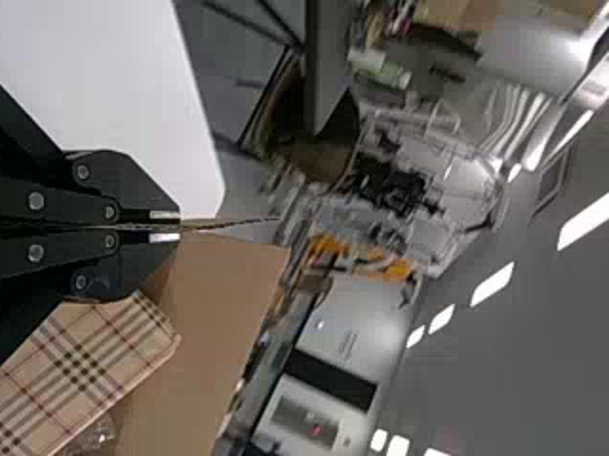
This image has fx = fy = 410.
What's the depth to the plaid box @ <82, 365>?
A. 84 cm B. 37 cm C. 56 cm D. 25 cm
C
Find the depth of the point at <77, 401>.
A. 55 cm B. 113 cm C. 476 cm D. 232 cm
A
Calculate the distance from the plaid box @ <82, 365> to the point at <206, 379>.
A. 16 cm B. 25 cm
A
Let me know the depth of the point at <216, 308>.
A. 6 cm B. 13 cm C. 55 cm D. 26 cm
C
